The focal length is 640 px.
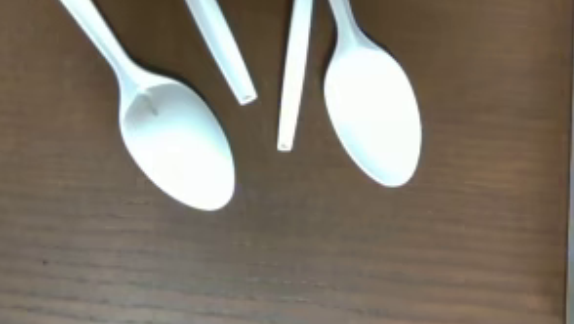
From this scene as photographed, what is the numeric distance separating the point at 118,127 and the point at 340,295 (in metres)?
0.117

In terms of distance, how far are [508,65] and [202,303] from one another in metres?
0.169

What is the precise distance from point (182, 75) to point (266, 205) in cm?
6.5

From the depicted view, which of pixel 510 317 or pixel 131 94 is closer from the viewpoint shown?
pixel 131 94

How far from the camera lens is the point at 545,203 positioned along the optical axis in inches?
11.19

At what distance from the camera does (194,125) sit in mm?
257

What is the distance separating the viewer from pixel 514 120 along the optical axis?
11.12 inches

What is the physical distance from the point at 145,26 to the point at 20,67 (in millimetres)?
53

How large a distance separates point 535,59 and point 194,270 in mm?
177

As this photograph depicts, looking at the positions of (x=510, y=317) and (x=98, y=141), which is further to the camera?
(x=510, y=317)

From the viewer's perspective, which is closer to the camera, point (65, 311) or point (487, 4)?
point (65, 311)

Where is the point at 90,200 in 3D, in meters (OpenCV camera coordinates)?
(-0.080, 0.015, 0.260)

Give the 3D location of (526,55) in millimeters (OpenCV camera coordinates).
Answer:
(107, -48, 284)

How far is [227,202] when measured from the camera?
0.267 meters

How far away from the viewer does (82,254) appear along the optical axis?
260 mm

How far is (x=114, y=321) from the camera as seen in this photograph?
0.857 ft

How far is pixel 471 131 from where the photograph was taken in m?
0.280

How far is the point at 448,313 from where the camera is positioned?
27.9 centimetres

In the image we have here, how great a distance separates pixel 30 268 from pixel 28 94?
0.070 m

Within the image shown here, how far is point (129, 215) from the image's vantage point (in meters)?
0.262

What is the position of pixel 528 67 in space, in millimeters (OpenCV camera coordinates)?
(108, -43, 284)
